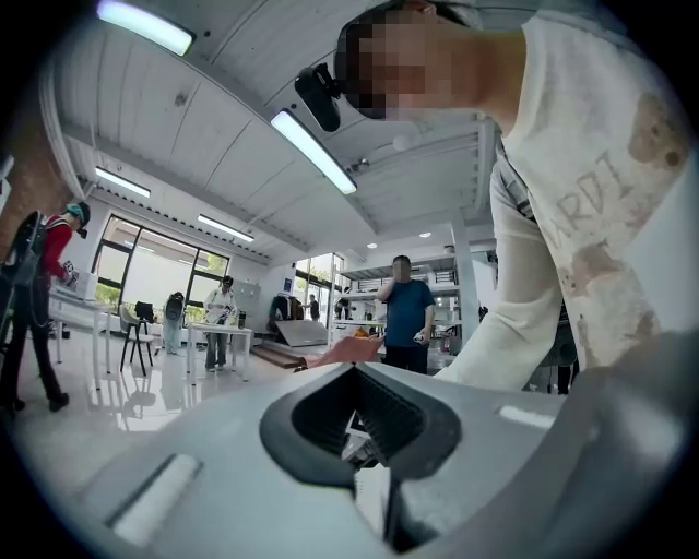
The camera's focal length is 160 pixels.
farther target (the spot at column 323, row 313, the spot at column 406, row 191) - The spot at column 323, row 313.
the spot at column 228, row 352 camera distance - 316 centimetres.
depth at the spot at column 234, row 349 - 234 centimetres.
line length the spot at column 216, row 389 to the spot at column 309, row 203 - 308 centimetres.
estimated depth of the spot at column 321, row 153 - 138 centimetres.
